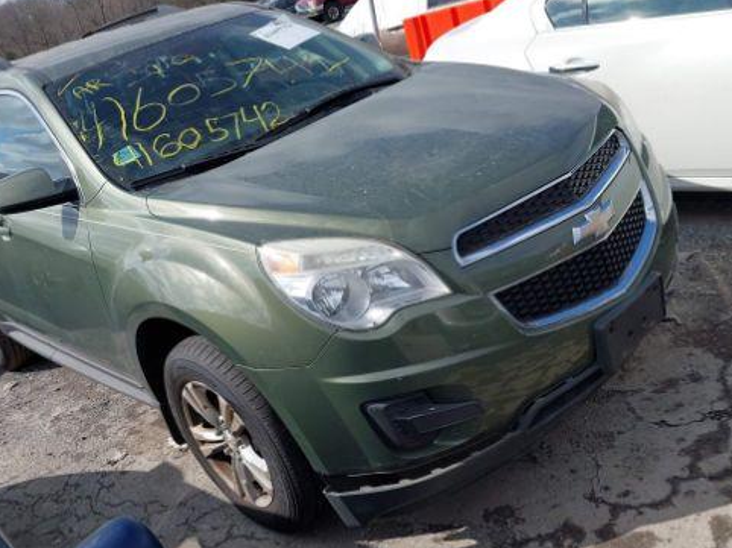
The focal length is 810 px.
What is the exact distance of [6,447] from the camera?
4146 mm

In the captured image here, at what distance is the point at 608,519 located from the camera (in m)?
2.56

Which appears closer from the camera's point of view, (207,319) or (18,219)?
(207,319)

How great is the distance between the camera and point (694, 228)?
4.44 meters

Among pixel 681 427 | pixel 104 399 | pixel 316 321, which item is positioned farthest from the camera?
pixel 104 399

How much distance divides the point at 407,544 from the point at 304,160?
1.33 meters

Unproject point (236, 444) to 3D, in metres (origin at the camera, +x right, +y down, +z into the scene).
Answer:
(-0.45, 0.59, 2.79)

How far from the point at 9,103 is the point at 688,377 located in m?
3.06

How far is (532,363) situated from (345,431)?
567mm

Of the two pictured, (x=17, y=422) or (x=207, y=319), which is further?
(x=17, y=422)

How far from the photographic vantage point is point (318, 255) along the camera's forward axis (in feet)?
7.53

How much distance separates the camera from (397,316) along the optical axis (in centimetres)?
223

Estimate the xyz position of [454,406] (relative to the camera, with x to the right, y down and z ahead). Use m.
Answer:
(0.25, 0.37, 2.28)

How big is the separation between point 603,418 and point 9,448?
2.95 metres

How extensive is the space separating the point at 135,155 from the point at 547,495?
74.9 inches

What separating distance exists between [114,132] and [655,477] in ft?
7.56

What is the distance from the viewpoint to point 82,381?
15.2 ft

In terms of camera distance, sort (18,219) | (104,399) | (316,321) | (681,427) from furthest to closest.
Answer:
(104,399)
(18,219)
(681,427)
(316,321)

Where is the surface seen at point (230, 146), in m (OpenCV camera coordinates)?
(-0.51, -0.48, 3.05)

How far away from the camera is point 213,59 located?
3.50 metres

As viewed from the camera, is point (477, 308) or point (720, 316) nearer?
point (477, 308)

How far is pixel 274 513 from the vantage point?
2739 mm

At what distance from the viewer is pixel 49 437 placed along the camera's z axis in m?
4.09
